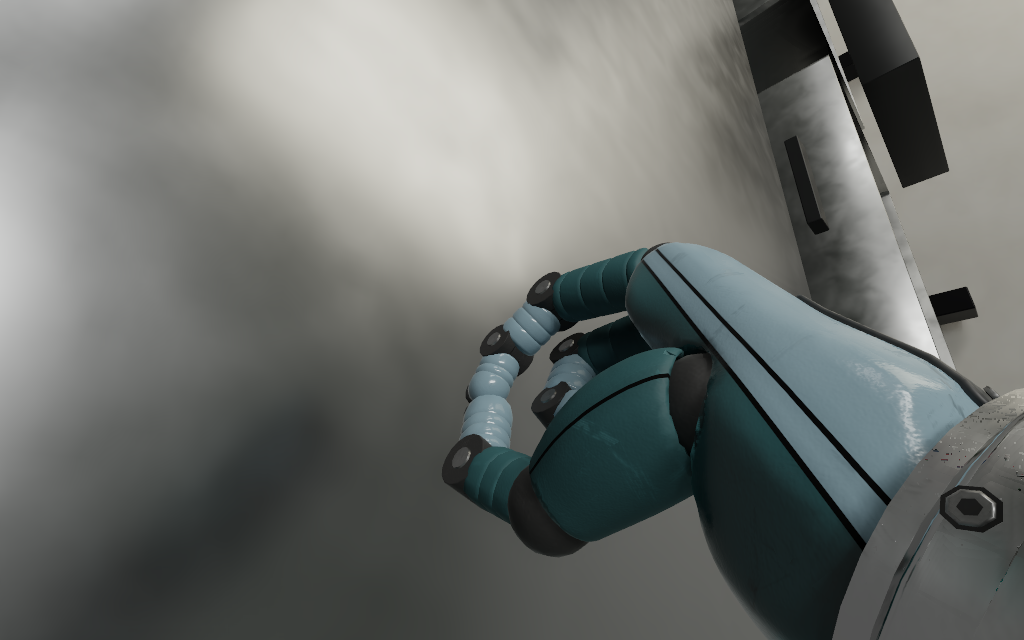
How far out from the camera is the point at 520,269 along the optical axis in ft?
0.946

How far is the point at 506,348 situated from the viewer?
14.4cm

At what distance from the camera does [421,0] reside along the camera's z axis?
11.56 inches

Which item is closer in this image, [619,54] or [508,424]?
[508,424]

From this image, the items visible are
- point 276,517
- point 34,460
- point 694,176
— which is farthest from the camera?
point 694,176

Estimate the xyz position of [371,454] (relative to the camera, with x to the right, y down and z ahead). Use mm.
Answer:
(-53, 51, 188)

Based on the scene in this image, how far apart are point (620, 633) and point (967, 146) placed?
2.460 meters

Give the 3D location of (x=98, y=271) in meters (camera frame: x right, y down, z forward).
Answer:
(-0.120, -0.014, 0.143)

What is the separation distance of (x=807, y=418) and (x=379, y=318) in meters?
0.175

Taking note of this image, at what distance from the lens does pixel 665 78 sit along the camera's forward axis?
614mm

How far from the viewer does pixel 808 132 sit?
4.219 ft

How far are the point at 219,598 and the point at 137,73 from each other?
0.558 feet

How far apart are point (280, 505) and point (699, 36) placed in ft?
3.091

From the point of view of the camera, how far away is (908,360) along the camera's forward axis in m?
0.063

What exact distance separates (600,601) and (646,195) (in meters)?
0.341

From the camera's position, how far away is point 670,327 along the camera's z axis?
0.092 metres

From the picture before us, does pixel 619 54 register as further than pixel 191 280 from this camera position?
Yes

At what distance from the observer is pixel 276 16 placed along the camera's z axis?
0.703ft

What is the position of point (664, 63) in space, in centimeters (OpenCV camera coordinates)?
(19.5, -32.7, 63.0)

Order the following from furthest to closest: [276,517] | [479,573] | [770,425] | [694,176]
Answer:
[694,176] > [479,573] > [276,517] > [770,425]

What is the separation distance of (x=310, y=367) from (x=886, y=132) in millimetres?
1766

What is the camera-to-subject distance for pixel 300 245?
191mm

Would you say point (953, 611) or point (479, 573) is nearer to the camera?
point (953, 611)
